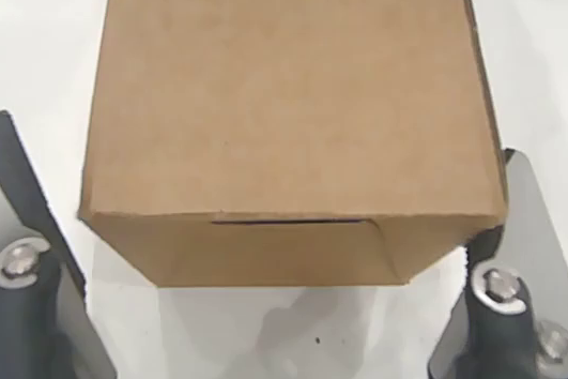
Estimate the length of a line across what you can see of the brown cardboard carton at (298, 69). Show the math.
Actual span ≈ 8.0 cm
Endpoints: (98, 71), (482, 69)
Apparent span = √((482 - 98)² + (71 - 69)²) = 384 px
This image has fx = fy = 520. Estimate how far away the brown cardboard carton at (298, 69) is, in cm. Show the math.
Distance = focal length · actual span / apparent span = 520 · 8.0 / 384 = 10.8 cm
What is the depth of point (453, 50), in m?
0.108
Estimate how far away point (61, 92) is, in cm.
19.5
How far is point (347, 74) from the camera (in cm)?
10.7
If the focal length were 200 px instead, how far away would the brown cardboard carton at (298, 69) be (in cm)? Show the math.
Distance = focal length · actual span / apparent span = 200 · 8.0 / 384 = 4.2 cm
